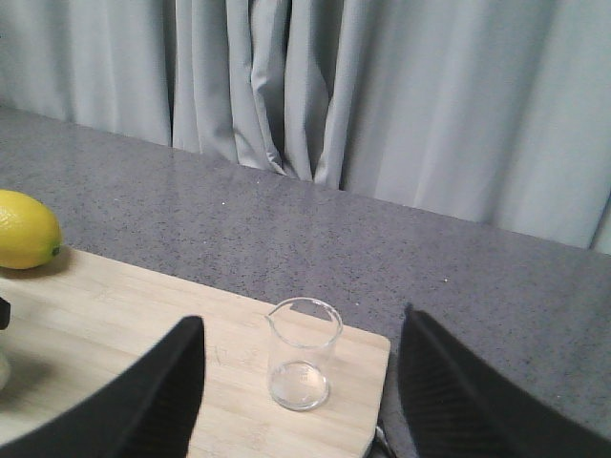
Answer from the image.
- How far apart sideways are the gripper tips and the lemon at <31, 233>, and in what direction in inches?
= left 8.9
- How far to go forward till I'm level with the lemon at <31, 233> in inches? Digits only.
= 10.4
